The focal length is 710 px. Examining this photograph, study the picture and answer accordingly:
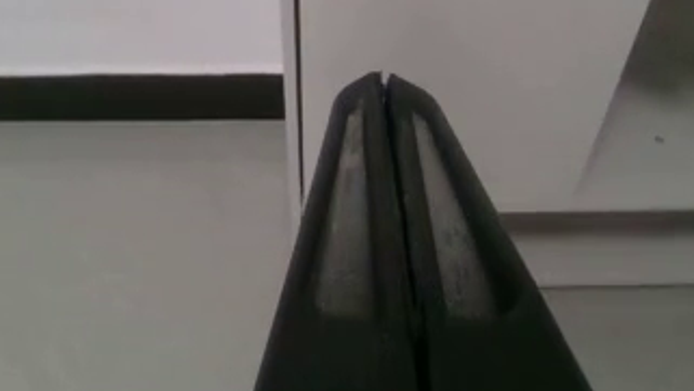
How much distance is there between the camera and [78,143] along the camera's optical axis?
0.908m

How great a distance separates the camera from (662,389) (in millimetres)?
781

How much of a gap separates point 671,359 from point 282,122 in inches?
21.27

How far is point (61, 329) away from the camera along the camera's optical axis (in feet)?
2.533

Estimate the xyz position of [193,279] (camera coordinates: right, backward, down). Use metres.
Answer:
(-0.176, -0.812, 0.094)

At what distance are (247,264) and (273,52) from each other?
0.264 m

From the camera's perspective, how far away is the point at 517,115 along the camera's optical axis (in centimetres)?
60.8

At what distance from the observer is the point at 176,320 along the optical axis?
78.3 centimetres

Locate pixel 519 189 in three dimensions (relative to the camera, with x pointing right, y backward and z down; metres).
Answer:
(0.164, -0.682, -0.008)

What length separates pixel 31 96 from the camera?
89.6cm

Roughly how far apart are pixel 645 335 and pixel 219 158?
1.791 feet

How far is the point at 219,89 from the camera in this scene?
2.982 ft

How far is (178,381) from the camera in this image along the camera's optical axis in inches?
29.39

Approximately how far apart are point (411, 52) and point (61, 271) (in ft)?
1.644

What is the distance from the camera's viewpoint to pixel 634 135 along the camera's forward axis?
77.4cm

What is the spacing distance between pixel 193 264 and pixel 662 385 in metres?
0.531

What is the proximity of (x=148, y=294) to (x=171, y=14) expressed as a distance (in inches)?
13.15

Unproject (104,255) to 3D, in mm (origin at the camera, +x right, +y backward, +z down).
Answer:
(-284, -824, 69)
